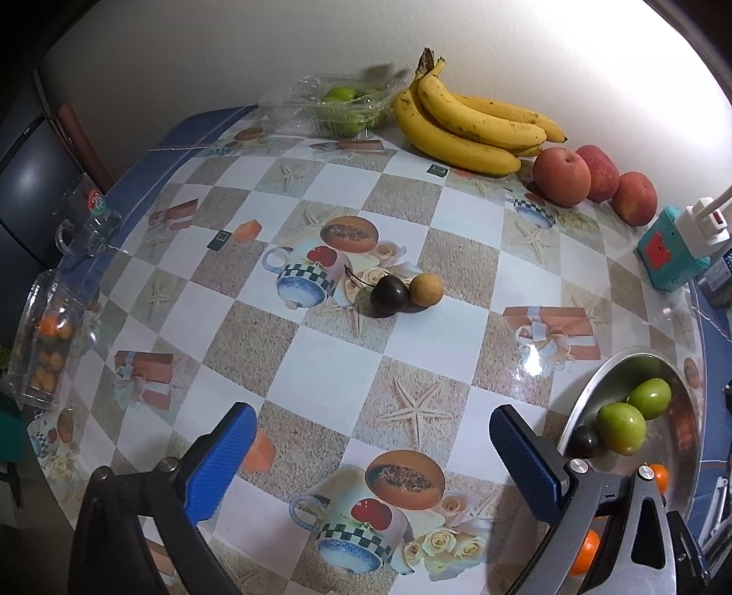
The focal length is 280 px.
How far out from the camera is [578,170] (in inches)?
8.31

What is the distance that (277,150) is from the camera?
1.008 feet

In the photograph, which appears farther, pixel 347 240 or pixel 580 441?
pixel 347 240

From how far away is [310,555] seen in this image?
5.50 inches

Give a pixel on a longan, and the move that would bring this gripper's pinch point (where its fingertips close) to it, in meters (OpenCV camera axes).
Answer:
[426,289], offset (0.039, -0.058, 0.063)

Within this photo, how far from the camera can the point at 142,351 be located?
20.4 cm

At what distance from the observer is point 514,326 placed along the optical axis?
20.2 cm

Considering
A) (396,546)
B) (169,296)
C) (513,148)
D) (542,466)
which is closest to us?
(542,466)

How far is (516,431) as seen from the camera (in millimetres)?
85

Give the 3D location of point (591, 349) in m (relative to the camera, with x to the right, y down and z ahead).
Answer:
(0.194, 0.024, 0.190)

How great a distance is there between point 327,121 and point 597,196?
1.215ft

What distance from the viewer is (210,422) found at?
0.18m

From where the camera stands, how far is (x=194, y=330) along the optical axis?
212mm

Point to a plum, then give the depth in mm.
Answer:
(389, 295), 197 mm

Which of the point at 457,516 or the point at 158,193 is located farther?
the point at 158,193

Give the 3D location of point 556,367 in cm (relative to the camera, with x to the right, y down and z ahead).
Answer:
(14.8, 3.6, 18.7)

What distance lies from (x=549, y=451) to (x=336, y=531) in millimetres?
148

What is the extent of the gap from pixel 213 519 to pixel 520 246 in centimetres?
35.0

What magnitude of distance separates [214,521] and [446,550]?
16.9 cm
